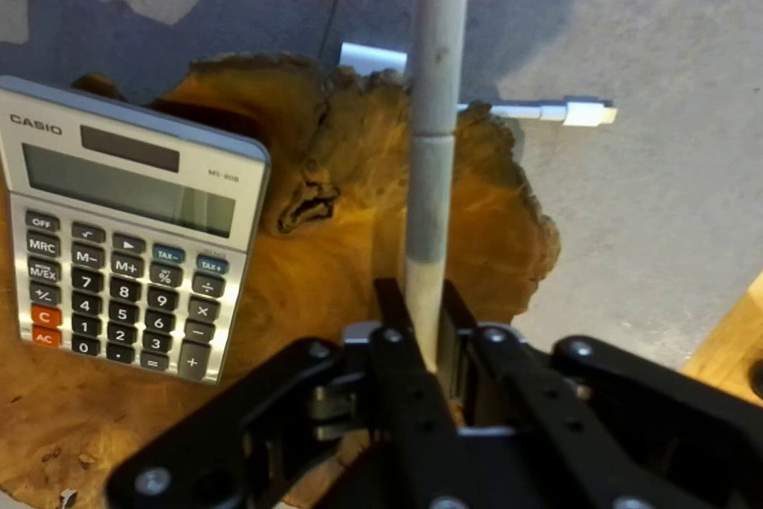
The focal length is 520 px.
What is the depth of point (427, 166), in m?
0.140
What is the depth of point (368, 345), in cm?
12.6
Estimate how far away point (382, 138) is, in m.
0.182
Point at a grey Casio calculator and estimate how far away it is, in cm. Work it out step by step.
Location: (135, 182)
Opposite edges: (10, 206), (246, 262)
Apparent span = √((246 − 10)² + (262 − 206)²) = 243 px
True span ≈ 9.9 cm
Depth = focal length × true span ÷ apparent span = 520 × 9.9 ÷ 243 = 21.2 cm
